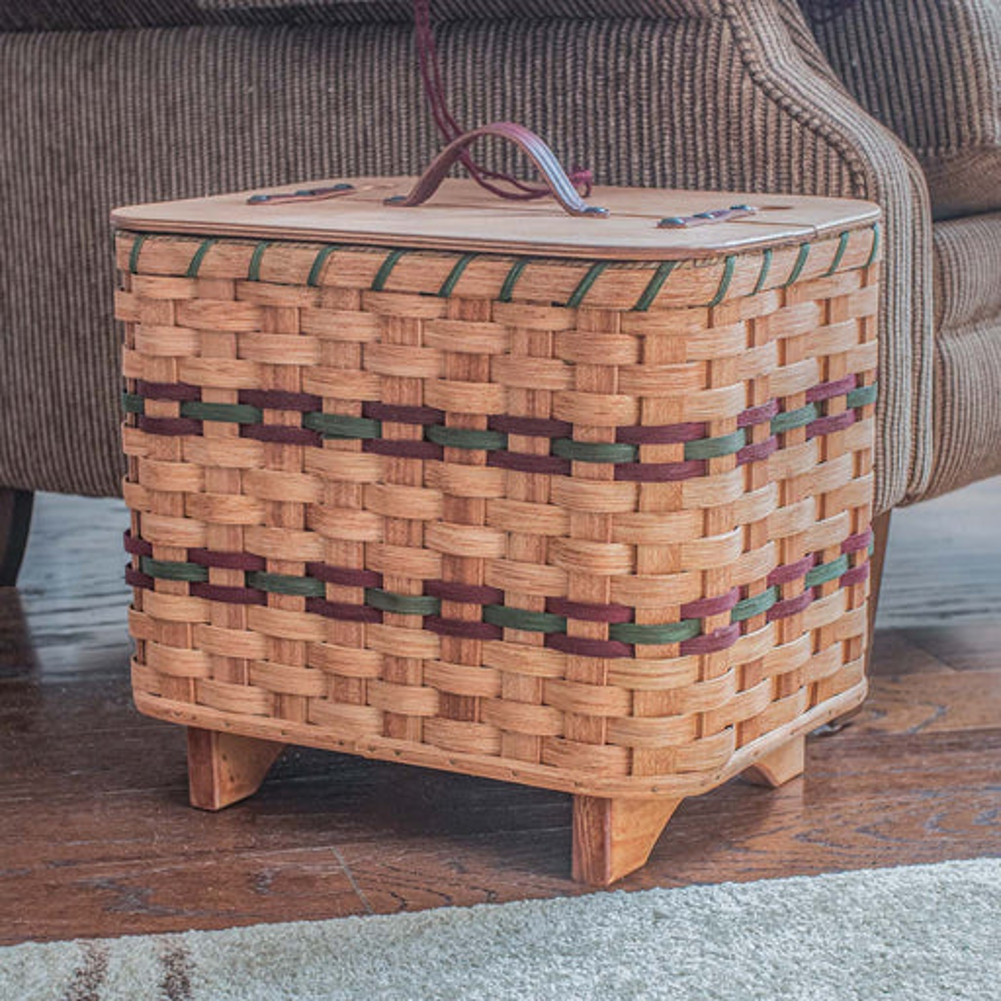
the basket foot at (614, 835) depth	1.41 m
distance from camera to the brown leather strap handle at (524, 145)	1.45 m
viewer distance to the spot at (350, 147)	1.71 m
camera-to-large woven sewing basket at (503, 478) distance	1.37 m
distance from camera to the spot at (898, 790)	1.55 m
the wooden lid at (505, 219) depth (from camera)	1.42 m
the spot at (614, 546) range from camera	1.35 m
